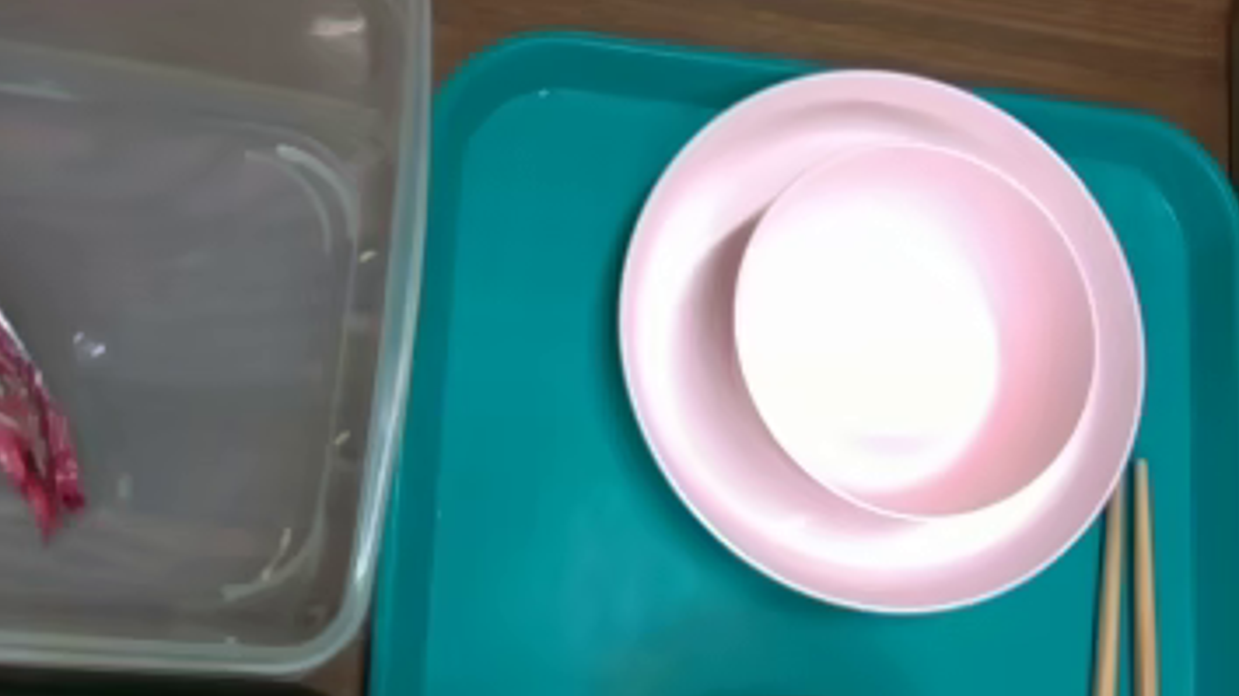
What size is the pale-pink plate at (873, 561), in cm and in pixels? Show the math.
Actual size ≈ 18.5 cm
Opposite edges: (686, 146), (1077, 536)
Size in pixels = √((1077 - 686)² + (536 - 146)²) = 552 px
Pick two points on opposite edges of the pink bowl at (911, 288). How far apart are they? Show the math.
Actual size ≈ 11.9 cm
Opposite edges: (915, 148), (915, 515)
Size in pixels = 515 - 148 = 367 px
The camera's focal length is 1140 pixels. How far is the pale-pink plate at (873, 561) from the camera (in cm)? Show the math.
Depth = focal length × actual size / size in pixels = 1140 × 18.5 / 552 = 38.2 cm
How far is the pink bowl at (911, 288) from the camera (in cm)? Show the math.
Depth = focal length × actual size / size in pixels = 1140 × 11.9 / 367 = 37.0 cm
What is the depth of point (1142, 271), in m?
0.42
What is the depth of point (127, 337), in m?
0.36
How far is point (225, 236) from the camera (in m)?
0.36
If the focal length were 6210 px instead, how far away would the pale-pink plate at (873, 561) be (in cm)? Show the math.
Depth = focal length × actual size / size in pixels = 6210 × 18.5 / 552 = 208.1 cm
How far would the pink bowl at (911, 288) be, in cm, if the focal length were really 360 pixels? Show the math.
Depth = focal length × actual size / size in pixels = 360 × 11.9 / 367 = 11.7 cm
